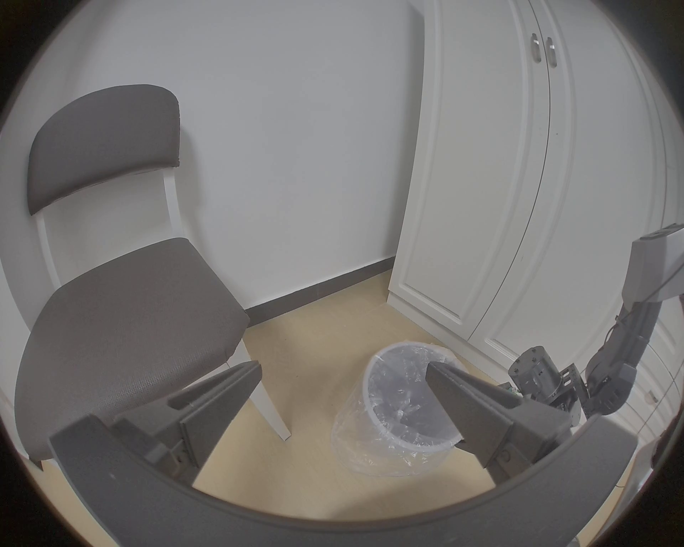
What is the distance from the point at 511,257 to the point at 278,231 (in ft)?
2.369

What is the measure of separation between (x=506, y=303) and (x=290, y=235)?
740 mm

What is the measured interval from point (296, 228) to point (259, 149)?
0.941ft

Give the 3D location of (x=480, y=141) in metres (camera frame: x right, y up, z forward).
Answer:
(0.384, 0.371, 0.366)

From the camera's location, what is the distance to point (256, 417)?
15.75 inches

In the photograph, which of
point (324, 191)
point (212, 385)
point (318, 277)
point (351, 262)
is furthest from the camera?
point (351, 262)

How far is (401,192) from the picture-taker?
0.917 meters

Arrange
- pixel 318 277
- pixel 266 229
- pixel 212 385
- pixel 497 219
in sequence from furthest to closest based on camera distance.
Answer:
1. pixel 318 277
2. pixel 266 229
3. pixel 497 219
4. pixel 212 385

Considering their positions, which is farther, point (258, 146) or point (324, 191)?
point (324, 191)

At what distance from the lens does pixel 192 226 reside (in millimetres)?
413

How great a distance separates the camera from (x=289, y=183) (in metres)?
0.544

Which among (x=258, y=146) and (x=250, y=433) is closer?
(x=250, y=433)

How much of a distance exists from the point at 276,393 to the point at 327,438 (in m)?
0.197

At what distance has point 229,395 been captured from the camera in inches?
2.45

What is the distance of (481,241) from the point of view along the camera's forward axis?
1.522 feet

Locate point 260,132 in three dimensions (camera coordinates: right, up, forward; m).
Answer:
(-0.230, 0.401, 0.413)

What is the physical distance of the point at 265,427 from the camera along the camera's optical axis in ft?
1.249

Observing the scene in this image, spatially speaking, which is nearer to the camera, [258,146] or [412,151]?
[258,146]

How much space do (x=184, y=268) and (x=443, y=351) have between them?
0.506m

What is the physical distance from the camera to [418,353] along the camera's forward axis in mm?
376

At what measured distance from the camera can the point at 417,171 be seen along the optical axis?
550 mm

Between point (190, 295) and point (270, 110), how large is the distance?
539mm

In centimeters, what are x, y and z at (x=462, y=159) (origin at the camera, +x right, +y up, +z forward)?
(35.1, 34.0, 42.7)
